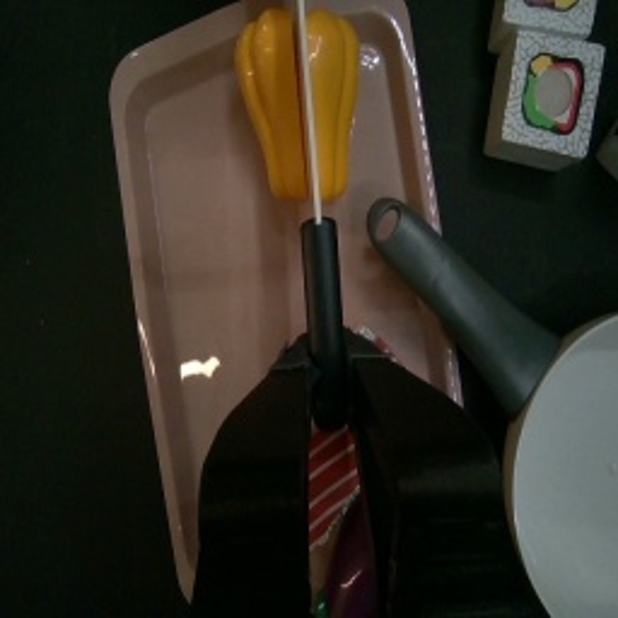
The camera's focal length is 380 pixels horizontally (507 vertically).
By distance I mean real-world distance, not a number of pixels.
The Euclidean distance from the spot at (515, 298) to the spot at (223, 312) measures 15.5 cm.
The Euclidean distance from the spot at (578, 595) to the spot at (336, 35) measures 23.6 cm.
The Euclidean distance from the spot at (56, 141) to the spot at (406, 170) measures 19.3 cm.
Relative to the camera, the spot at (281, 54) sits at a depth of 16.1 cm.
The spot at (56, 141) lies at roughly 21.0 cm from the camera.
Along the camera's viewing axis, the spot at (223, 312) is 20.5 cm out.
